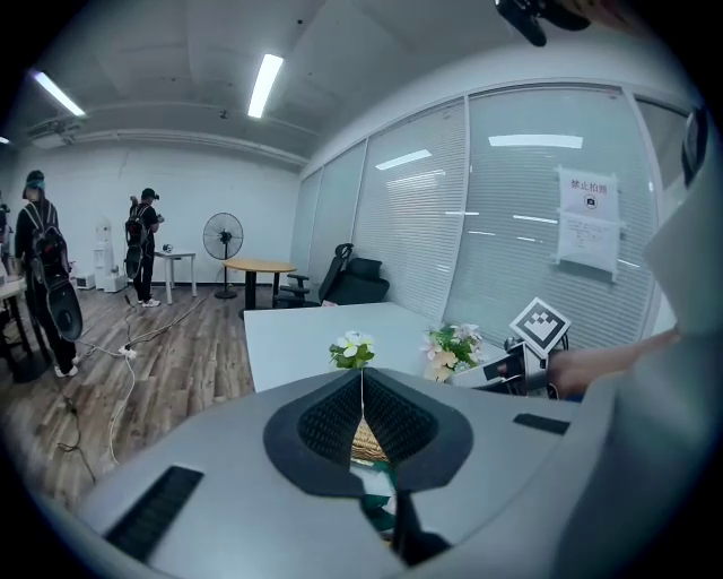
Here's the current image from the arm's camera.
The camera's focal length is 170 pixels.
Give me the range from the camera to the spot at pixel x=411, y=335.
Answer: 0.775 m
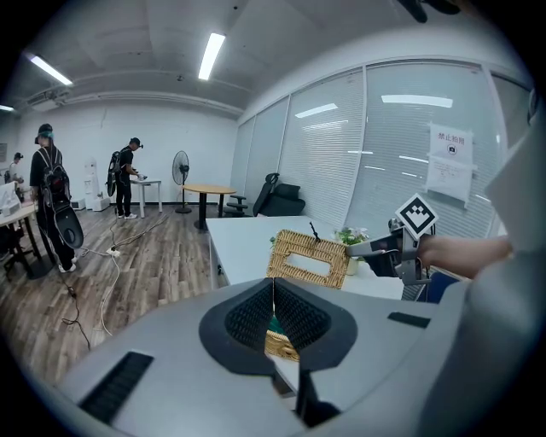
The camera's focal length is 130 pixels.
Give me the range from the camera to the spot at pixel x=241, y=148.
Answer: 2.960 m
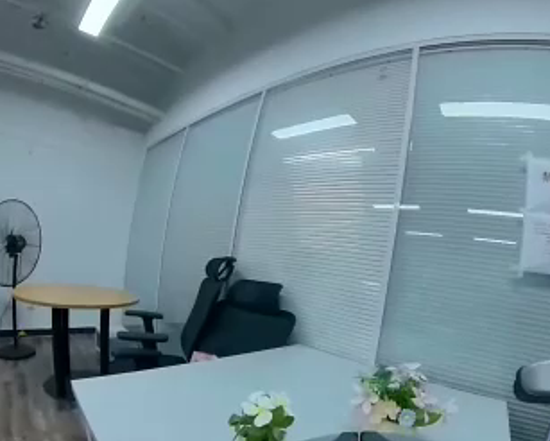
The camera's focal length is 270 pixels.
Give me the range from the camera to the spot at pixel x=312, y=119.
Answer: 1.692 m
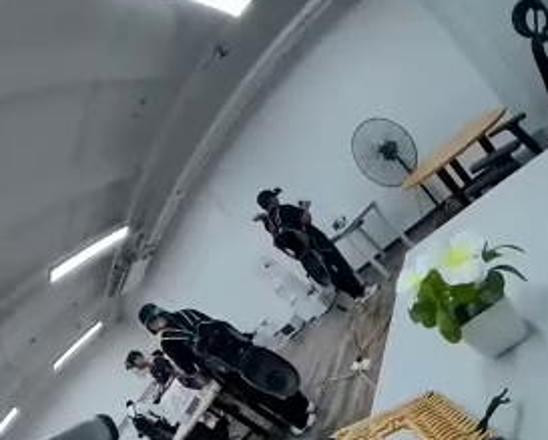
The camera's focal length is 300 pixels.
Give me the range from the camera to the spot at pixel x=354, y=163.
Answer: 3.844 m
